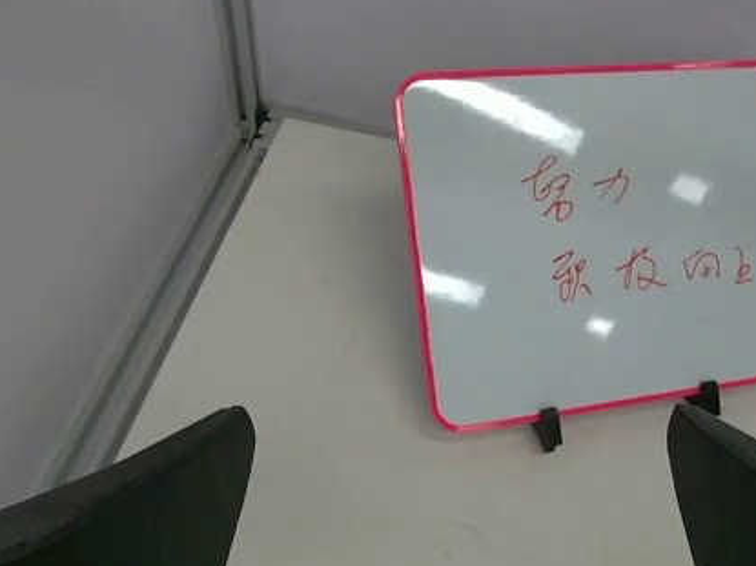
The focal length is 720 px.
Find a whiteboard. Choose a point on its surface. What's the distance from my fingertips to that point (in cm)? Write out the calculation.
Where the fingertips would meet: pixel (458, 421), depth ≈ 14.9 cm
Whiteboard: pixel (605, 241), depth ≈ 58.4 cm
Ahead = object depth - fingertip depth = 58.4 - 14.9 = 43.5 cm
Right of the fingertips ≈ 11.5 cm
Down from the fingertips ≈ -9.7 cm
Straight-line distance = √(ahead² + right² + down²) = √(43.5² + 11.5² + (-9.7)²) = 46.0 cm
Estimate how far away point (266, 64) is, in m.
0.79
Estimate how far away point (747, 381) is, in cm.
62.1
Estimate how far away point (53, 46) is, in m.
0.48
